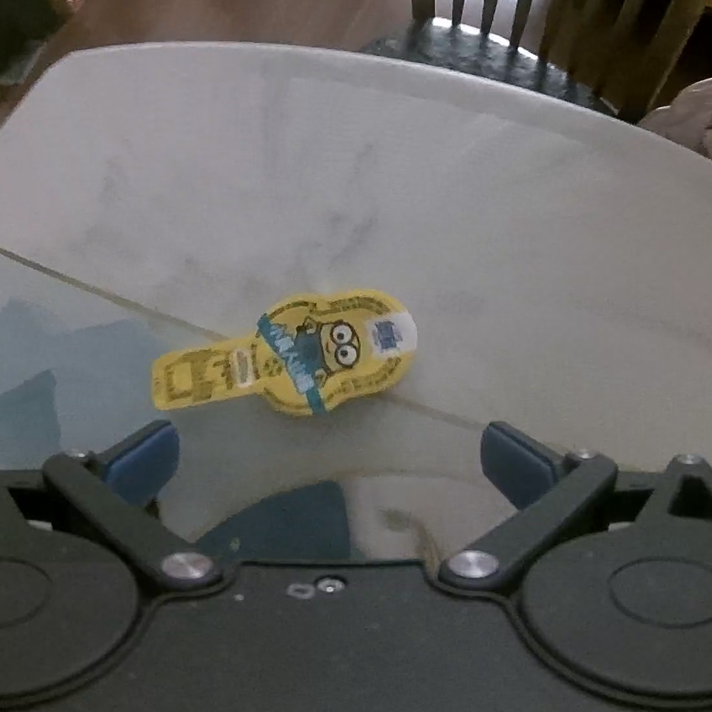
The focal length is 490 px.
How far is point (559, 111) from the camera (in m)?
0.238
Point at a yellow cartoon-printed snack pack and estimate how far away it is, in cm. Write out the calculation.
Pixel: (315, 352)
Edge pixels: (278, 304), (289, 412)
Apparent span = sqrt((289 - 278)^2 + (412 - 304)^2) = 109 px
Physical span: about 4.8 cm
Depth = focal length * physical span / apparent span = 490 * 4.8 / 109 = 21.6 cm
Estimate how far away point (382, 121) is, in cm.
25.1
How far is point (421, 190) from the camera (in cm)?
23.4
